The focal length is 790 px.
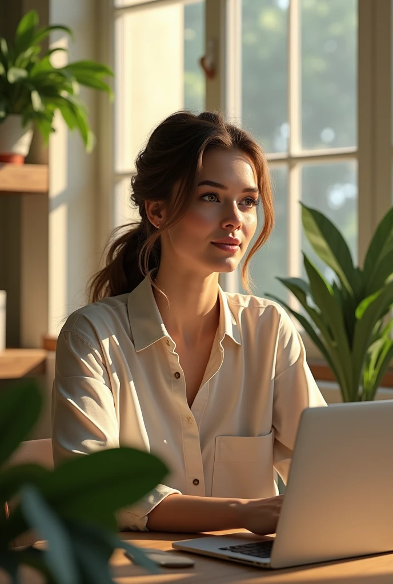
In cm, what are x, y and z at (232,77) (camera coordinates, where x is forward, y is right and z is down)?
(330, 15, -89)

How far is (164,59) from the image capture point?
3.71 metres

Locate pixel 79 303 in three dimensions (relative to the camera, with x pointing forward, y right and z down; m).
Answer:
(3.79, -0.56, 0.05)

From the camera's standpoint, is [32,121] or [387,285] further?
[32,121]

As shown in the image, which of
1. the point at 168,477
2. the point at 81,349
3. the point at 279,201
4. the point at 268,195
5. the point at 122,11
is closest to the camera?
the point at 168,477

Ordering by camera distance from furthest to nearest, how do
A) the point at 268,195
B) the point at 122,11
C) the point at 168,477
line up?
the point at 122,11 → the point at 268,195 → the point at 168,477

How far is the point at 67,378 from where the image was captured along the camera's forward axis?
5.18 ft

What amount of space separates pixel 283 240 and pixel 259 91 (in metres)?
0.62

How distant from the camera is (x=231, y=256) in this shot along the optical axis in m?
1.75

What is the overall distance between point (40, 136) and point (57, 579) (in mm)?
3537

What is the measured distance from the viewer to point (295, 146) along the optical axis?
3092mm

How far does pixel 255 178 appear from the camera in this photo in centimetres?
188

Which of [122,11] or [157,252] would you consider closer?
[157,252]

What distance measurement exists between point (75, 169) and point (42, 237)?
0.36 meters

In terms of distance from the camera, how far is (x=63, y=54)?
12.1 feet

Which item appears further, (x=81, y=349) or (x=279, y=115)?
(x=279, y=115)

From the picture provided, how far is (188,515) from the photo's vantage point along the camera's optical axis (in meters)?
1.42

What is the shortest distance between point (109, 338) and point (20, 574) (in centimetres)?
134

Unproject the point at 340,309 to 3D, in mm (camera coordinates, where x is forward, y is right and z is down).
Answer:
(2271, 413, 51)

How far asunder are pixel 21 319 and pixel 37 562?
3510mm

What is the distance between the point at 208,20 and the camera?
10.9 ft

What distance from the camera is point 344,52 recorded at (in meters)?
2.92

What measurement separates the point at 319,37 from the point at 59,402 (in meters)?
2.01
